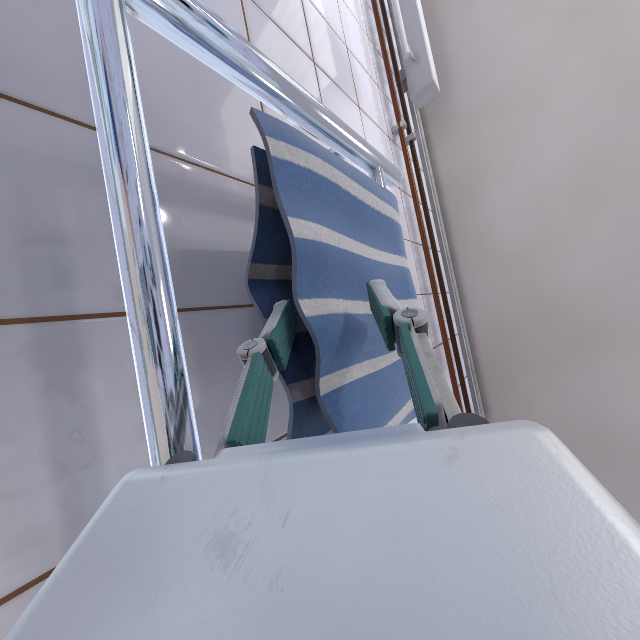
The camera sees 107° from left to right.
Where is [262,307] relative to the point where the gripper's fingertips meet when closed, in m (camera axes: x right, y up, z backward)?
(-0.055, 0.006, -0.022)

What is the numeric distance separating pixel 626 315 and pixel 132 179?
1.020 m

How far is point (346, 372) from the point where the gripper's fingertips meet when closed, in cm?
4.5

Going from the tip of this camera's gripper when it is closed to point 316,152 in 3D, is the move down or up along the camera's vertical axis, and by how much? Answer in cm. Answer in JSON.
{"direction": "up", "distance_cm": 13.2}

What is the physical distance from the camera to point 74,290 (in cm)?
16.7

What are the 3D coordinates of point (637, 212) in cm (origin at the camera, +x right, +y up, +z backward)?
(78.9, 26.7, -58.7)

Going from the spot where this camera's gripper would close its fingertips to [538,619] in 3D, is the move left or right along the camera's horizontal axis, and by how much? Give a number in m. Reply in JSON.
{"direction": "right", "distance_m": 0.016}

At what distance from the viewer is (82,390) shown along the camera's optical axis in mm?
161

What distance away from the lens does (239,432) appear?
85 mm

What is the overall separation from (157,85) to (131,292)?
10.36 inches

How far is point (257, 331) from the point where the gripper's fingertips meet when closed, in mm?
123

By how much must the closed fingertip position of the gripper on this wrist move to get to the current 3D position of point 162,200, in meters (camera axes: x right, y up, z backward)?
(-0.153, 0.106, -0.045)

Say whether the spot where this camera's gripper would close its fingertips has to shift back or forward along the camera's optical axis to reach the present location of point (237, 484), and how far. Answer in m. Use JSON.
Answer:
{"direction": "back", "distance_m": 0.124}

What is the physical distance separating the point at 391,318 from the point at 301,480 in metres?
0.106

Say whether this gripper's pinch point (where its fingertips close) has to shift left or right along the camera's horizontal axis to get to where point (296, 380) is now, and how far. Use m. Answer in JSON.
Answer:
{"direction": "left", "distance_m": 0.026}

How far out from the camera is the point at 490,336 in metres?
0.817

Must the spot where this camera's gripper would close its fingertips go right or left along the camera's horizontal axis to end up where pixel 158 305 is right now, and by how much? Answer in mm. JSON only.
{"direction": "left", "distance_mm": 81}

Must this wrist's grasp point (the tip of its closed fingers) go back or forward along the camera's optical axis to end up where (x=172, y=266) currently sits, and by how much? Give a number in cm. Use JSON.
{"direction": "forward", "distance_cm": 4.2}

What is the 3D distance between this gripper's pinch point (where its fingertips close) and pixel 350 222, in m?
0.103

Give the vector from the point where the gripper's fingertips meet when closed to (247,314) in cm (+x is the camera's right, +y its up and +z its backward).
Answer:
(-8.8, 0.2, -8.8)
